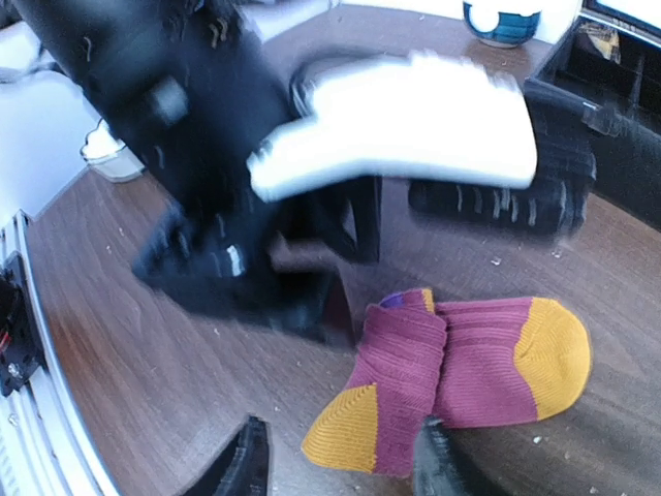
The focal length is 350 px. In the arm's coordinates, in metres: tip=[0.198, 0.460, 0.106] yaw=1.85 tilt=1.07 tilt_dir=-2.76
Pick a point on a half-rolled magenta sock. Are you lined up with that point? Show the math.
Half-rolled magenta sock: pixel (366, 431)
Spot straight below the gripper: (365, 446)
Gap right in the picture ~ 0.001 m
Gap up in the picture ~ 0.007 m
Picture right, in the arm's axes = (cos(yaw), sin(yaw)) = (cos(1.85), sin(1.85)) = (-0.276, 0.961)
Picture up, in the arm's axes = (-sin(yaw), cos(yaw)) = (-0.961, -0.276)
Move = gap right * picture right + gap up * picture up = 0.001 * (-0.276, 0.961) + 0.007 * (-0.961, -0.276) = (-0.007, -0.001) m
Target = tip + move = (0.198, 0.460) + (-0.007, -0.001) = (0.191, 0.459) m
Length of the move = sqrt((-0.007)**2 + (-0.001)**2) = 0.007 m
Lined up (within 0.02 m)? 0.007 < 0.02, so yes
